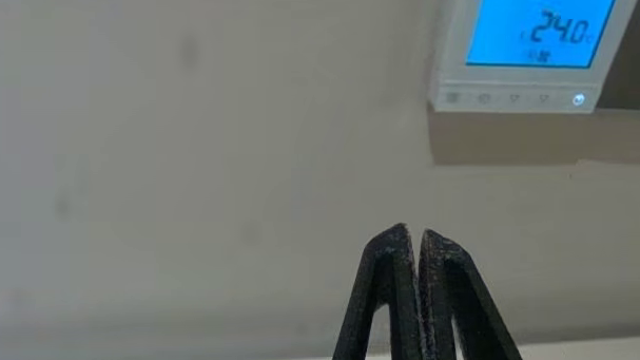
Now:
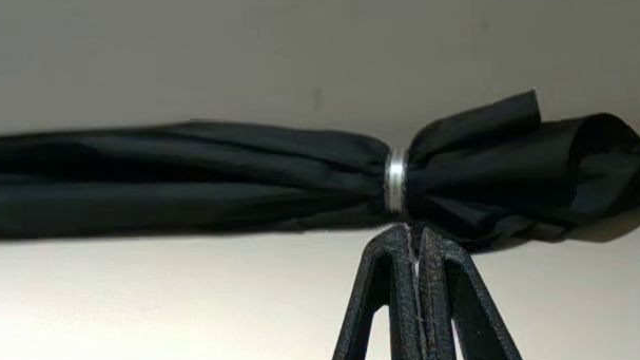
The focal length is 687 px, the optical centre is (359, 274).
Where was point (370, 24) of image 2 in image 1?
[93, 217]
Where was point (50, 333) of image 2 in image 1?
out of view
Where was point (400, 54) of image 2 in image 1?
[139, 249]
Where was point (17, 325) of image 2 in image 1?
out of view
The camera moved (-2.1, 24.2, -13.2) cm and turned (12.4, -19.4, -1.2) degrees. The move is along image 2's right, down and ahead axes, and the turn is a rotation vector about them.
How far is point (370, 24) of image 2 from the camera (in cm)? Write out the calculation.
Match in image 1: (93, 217)
Lens distortion: small
Without the rotation = (93, 217) rotated by (-12.4, 19.4, 1.2) degrees = (338, 364)
Shift in y = 364 - 24 = 340 px
Pixels from centre = 364 - 274 = 90 px
Depth = (focal length × move down - pixels from centre × move ahead) / shift = (687 × 24.2 - 90 × (-13.2)) / 340 = (16625.4 - (-1188)) / 340 = 17813.4 / 340 = 52.4 cm
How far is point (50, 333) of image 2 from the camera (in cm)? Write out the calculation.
Match in image 1: out of view, so can't triangulate
Depth by eye ≈ 35.0 cm
